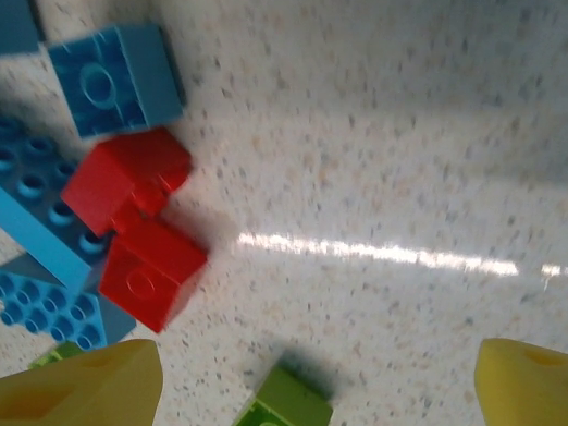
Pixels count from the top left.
**Question:** Which side of the frame must the blue square brick seen at column 113, row 77 be shifted toward so it is in line with the gripper?
Options: left | right
**Answer:** right

**Question:** The small lime square brick seen at column 282, row 421 stays where it is. Does the blue square brick seen at column 113, row 77 need to be moved left or right to reach it?
Options: left | right
**Answer:** right

**Question:** Should the long blue brick seen at column 15, row 208 go down or up in the frame in order to reach the small lime square brick seen at column 282, row 421?
Options: down | up
**Answer:** down

**Question:** Determine whether the long blue brick seen at column 15, row 208 lies to the left or right of the gripper fingers in image coordinates.
Options: right | left
**Answer:** left

